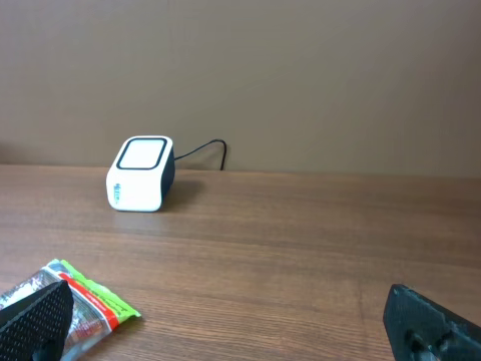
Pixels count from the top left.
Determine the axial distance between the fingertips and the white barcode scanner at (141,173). 0.38 m
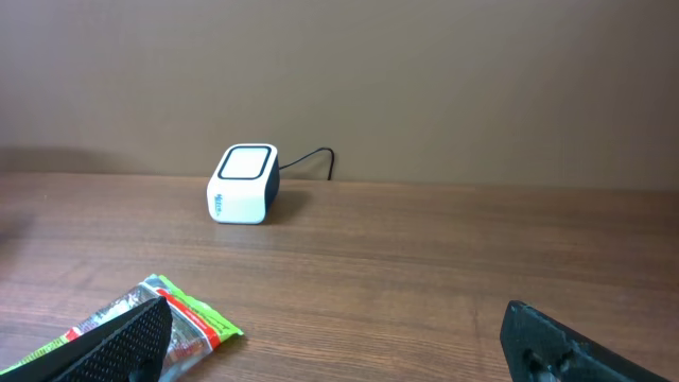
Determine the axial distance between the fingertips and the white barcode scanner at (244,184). 0.38 m
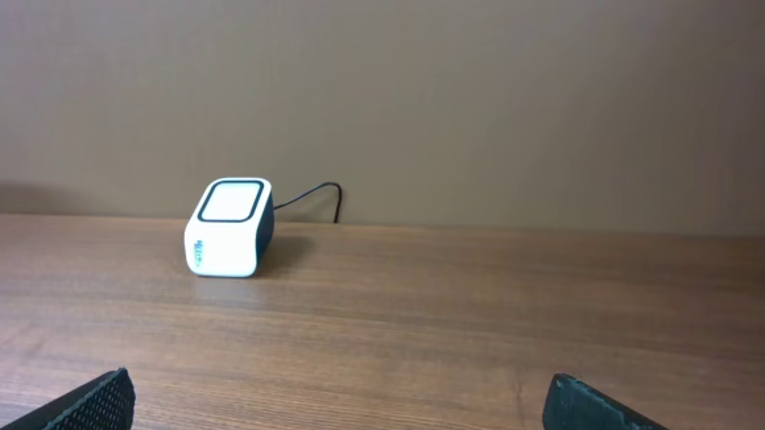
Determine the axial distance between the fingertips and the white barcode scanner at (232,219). 0.40 m
